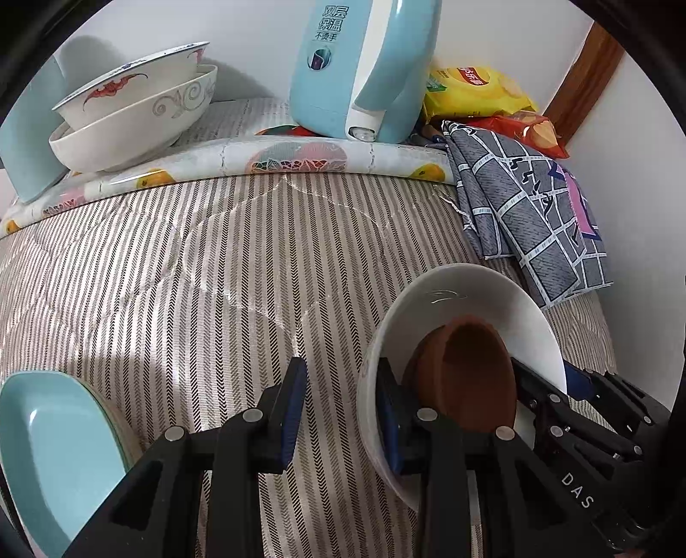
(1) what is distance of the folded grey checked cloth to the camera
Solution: about 159 mm
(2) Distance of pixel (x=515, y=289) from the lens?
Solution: about 120 mm
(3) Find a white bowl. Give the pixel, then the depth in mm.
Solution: (x=476, y=296), 128 mm
